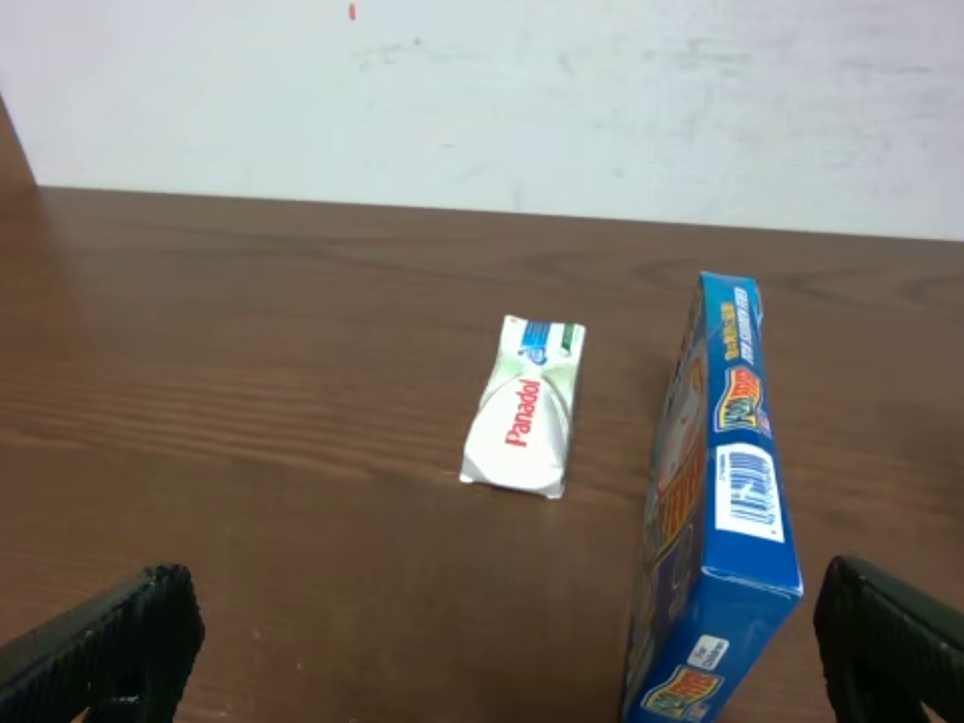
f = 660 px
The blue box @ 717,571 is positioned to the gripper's right.
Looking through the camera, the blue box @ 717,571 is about 16 centimetres away.
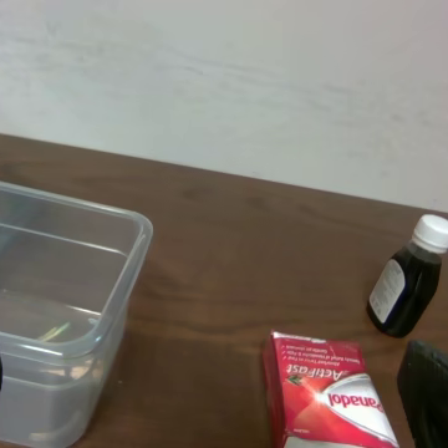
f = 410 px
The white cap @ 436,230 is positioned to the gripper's right.
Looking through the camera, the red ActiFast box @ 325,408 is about 25 centimetres away.
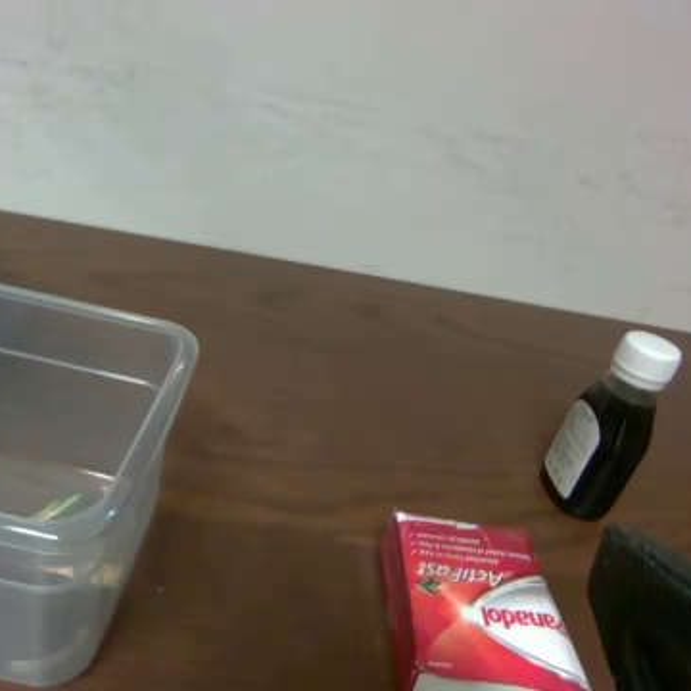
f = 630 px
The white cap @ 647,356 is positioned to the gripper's right.
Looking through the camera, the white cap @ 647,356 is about 33 centimetres away.
